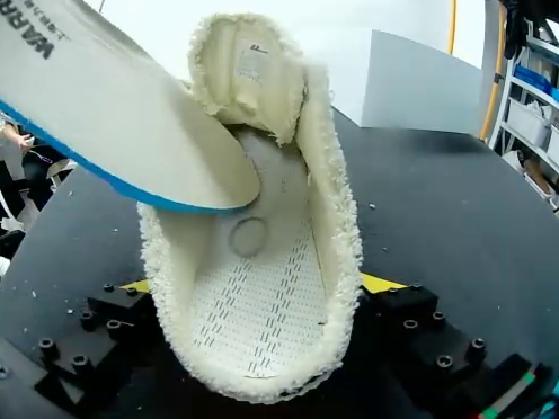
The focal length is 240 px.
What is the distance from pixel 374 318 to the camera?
0.08 meters

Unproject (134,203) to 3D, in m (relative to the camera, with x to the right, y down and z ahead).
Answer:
(-0.119, -0.003, 0.170)

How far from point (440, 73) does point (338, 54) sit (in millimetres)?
171

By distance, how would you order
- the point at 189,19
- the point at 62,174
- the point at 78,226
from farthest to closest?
the point at 62,174 > the point at 189,19 > the point at 78,226

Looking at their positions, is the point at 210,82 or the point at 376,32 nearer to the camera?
the point at 210,82

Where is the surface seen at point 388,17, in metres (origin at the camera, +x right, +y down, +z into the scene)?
(0.750, -1.236, 1.049)

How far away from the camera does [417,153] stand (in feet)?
0.84

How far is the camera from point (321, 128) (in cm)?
10.0

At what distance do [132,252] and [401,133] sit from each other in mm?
353

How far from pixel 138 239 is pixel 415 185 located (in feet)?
0.79

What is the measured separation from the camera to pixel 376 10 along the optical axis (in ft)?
3.35

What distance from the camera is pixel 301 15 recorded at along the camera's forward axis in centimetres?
104.7

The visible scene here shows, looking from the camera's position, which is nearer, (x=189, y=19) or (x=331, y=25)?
(x=189, y=19)

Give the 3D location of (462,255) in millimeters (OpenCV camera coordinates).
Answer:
(138, 37, 137)

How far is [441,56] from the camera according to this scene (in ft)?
0.79

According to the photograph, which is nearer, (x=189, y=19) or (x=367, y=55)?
(x=367, y=55)

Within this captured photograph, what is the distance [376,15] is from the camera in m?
1.04

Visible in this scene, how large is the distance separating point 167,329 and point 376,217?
154 millimetres

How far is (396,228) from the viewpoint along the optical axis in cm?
16.0

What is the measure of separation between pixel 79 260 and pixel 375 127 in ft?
1.22

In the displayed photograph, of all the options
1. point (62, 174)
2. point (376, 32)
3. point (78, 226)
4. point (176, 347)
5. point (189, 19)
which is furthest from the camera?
point (62, 174)

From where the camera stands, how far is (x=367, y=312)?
8.3 cm

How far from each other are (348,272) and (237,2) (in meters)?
1.48
